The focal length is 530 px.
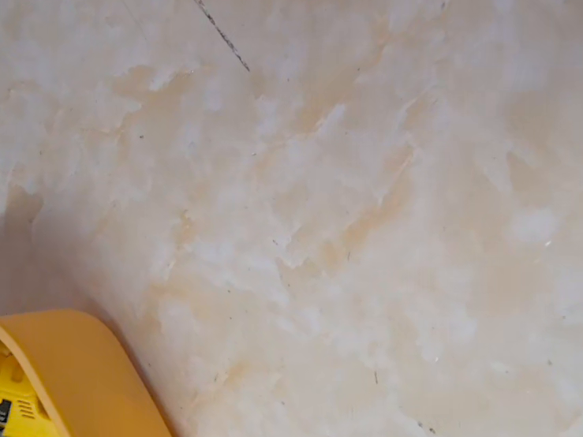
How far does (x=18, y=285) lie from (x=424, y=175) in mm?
265

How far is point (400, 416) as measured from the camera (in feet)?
0.75

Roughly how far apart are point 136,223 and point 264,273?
0.273 ft

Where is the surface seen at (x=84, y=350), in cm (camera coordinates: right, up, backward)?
(-10.4, -6.4, -27.2)

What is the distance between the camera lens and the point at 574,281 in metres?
0.19

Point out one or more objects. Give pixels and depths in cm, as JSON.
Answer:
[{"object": "yellow glue gun", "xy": [3, 412], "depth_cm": 26.5}]

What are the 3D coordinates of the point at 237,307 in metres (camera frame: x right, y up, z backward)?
(-0.027, -0.043, -0.267)

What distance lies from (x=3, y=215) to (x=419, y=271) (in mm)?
266

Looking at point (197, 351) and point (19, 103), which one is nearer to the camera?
point (197, 351)

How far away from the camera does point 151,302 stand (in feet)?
0.96

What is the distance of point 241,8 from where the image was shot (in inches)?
10.27

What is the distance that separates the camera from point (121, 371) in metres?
0.28

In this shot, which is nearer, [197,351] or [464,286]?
[464,286]

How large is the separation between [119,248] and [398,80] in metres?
0.17

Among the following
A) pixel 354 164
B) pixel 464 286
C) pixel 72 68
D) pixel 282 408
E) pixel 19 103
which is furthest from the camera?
pixel 19 103

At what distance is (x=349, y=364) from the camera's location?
239 mm

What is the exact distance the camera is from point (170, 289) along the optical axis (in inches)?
11.30

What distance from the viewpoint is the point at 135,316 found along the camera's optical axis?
0.30 meters
